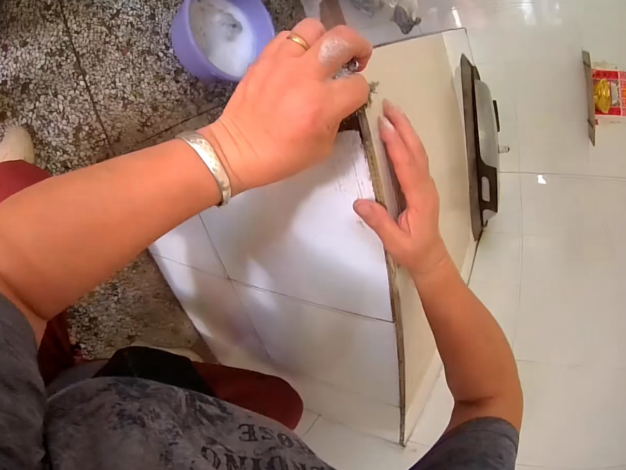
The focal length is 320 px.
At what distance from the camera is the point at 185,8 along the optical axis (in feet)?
1.991

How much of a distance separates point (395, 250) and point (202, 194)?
187mm

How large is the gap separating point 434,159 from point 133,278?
0.786m

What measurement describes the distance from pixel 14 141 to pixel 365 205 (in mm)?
669

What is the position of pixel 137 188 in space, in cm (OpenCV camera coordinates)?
(-11.0, -2.9, 17.9)

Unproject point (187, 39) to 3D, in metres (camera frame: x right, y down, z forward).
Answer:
(-0.305, -0.499, 0.657)

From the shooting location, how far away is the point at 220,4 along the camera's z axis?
762mm

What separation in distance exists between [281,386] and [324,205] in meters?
0.418

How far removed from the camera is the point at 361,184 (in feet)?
1.016

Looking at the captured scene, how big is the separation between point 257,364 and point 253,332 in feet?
0.493

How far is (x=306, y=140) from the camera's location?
0.200 m

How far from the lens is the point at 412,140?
29.2 centimetres

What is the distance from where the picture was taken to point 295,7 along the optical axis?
117.3 centimetres

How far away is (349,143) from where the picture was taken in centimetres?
28.8

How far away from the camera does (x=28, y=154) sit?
43.0cm

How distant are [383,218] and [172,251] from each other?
0.525m

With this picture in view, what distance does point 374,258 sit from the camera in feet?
1.155

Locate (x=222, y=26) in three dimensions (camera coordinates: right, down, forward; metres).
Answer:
(-0.258, -0.638, 0.800)
